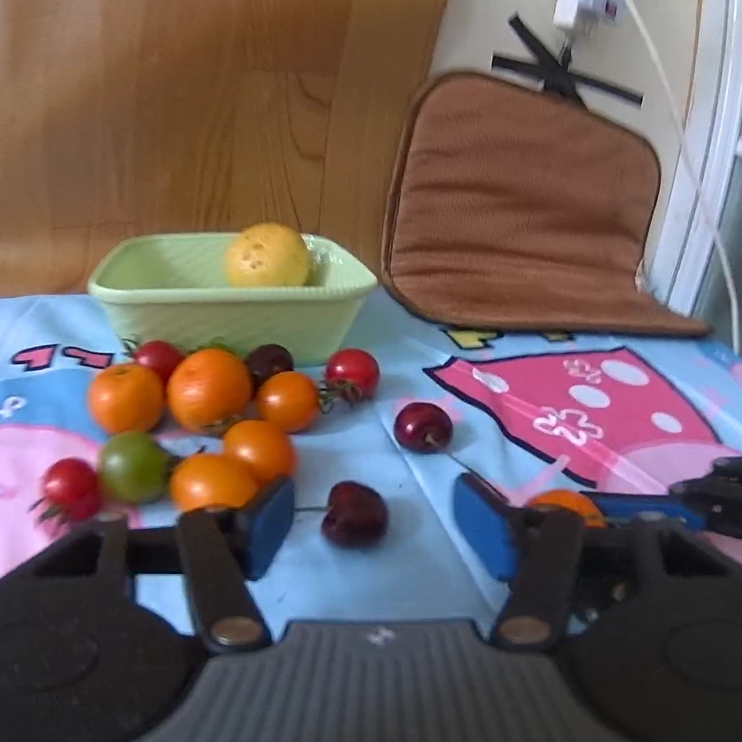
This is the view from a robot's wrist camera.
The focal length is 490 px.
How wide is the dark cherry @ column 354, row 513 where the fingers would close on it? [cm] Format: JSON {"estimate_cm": 2.3}
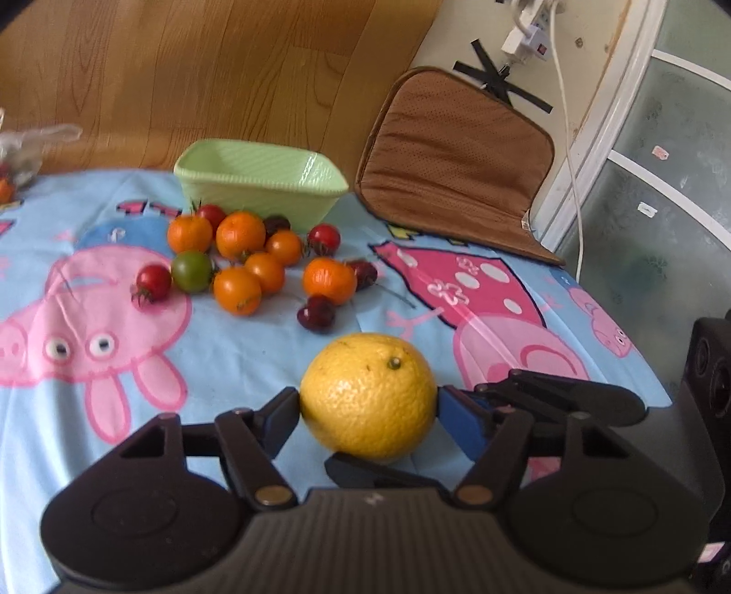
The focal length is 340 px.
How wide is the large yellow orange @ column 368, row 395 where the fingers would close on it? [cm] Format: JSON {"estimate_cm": 6.0}
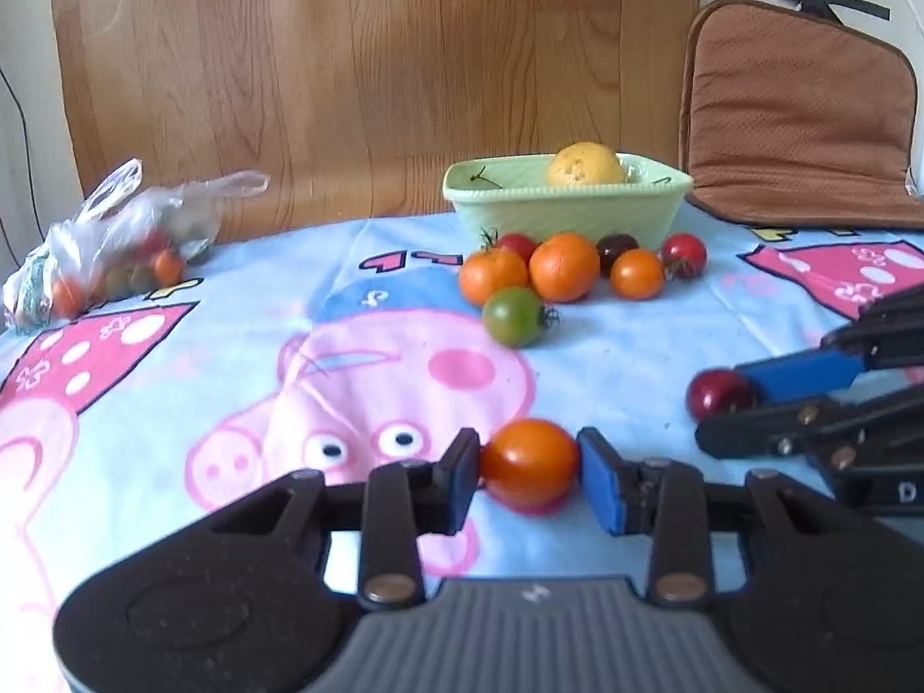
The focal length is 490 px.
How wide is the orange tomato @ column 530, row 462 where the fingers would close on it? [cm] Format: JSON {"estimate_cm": 2.9}
